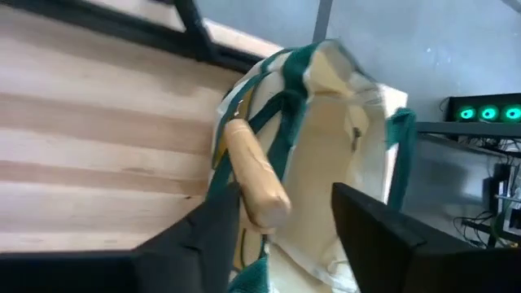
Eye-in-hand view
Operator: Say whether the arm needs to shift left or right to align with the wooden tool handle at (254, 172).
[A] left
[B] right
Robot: A
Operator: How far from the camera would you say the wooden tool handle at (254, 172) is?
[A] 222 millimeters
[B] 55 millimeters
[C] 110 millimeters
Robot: C
